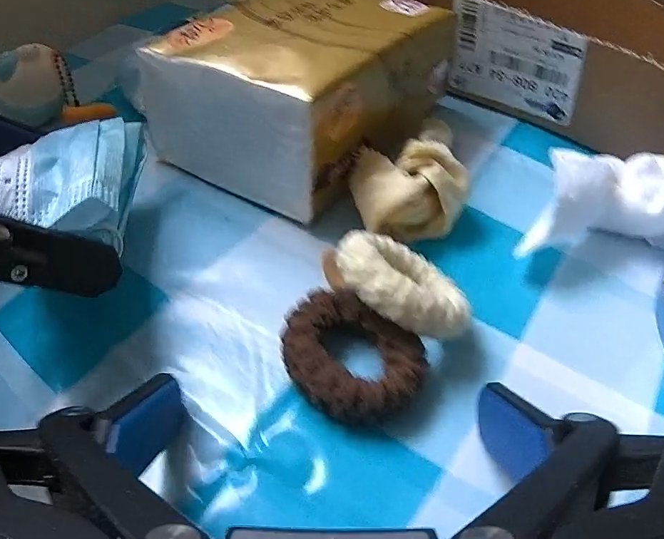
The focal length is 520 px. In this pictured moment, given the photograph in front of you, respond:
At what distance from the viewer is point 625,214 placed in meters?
0.20

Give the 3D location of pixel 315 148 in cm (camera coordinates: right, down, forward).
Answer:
(-0.6, -4.3, 18.9)

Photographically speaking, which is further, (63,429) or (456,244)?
(456,244)

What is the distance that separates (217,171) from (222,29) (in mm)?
64

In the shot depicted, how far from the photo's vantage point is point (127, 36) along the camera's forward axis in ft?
1.20

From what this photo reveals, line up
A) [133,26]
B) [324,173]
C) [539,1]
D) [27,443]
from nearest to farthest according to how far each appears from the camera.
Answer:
[27,443] < [324,173] < [539,1] < [133,26]

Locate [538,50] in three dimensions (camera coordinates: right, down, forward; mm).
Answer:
(108, -114, 247)

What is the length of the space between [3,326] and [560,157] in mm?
224

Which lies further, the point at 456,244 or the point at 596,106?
the point at 596,106

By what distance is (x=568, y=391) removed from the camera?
0.540 ft

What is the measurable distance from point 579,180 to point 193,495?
6.83 inches

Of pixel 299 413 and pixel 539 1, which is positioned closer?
pixel 299 413

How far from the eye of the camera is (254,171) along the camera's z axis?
8.24 inches

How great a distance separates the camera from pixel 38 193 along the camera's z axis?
149 mm

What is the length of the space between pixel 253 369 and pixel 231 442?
0.03 meters

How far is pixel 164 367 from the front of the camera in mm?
167

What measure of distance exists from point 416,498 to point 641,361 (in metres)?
0.10

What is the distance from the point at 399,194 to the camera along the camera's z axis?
0.19 metres

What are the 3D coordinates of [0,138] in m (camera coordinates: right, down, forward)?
(-0.136, -0.053, 0.184)

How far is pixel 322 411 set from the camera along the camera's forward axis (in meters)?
0.16

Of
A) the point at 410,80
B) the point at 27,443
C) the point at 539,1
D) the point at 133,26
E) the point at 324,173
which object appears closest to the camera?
the point at 27,443

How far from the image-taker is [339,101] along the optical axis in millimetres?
188

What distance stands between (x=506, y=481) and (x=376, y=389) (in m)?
0.05
